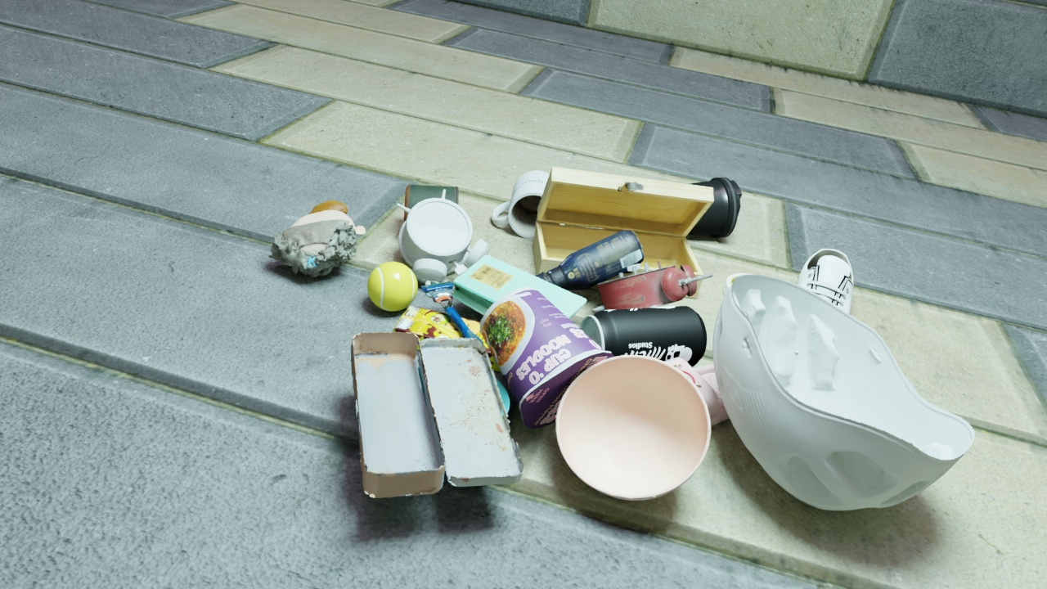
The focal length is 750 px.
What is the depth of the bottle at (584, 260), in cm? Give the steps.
Endpoints: (547, 281), (639, 240)
Actual size ~ 14.3 cm
Size in pixels = sqrt((639 - 547)**2 + (281 - 240)**2) = 101 px
Depth = focal length * actual size / size in pixels = 750 * 14.3 / 101 = 106.2 cm
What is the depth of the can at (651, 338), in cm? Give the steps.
Endpoints: (581, 322), (707, 338)
Actual size ~ 16.0 cm
Size in pixels = sqrt((707 - 581)**2 + (338 - 322)**2) = 127 px
Depth = focal length * actual size / size in pixels = 750 * 16.0 / 127 = 94.5 cm
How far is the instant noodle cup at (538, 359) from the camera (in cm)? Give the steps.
Endpoints: (483, 316), (566, 390)
Actual size ~ 12.3 cm
Size in pixels = sqrt((566 - 483)**2 + (390 - 316)**2) = 111 px
Depth = focal length * actual size / size in pixels = 750 * 12.3 / 111 = 83.1 cm
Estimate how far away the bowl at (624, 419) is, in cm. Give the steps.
Endpoints: (555, 428), (711, 428)
Actual size ~ 16.1 cm
Size in pixels = 711 - 555 = 156 px
Depth = focal length * actual size / size in pixels = 750 * 16.1 / 156 = 77.4 cm
